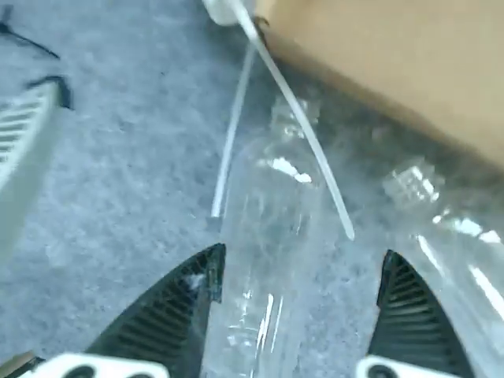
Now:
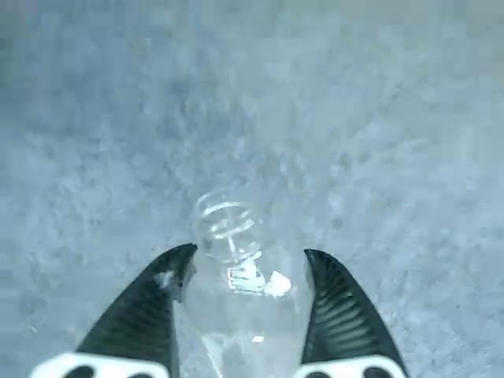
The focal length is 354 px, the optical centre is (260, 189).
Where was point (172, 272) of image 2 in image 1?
on the gripper
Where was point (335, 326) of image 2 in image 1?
on the gripper
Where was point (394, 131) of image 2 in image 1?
out of view
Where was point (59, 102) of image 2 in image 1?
out of view
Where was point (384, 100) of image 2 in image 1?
out of view
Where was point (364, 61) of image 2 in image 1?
out of view
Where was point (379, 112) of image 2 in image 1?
out of view
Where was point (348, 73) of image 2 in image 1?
out of view
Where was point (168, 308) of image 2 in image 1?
on the gripper
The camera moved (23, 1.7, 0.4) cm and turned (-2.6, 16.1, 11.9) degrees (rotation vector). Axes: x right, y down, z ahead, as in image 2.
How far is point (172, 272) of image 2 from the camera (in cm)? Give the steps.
Same point in image 1: it moves with the camera, so can't triangulate
Estimated depth ~ 10.3 cm
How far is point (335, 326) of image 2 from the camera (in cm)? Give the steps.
Same point in image 1: it moves with the camera, so can't triangulate
Estimated depth ~ 8.8 cm
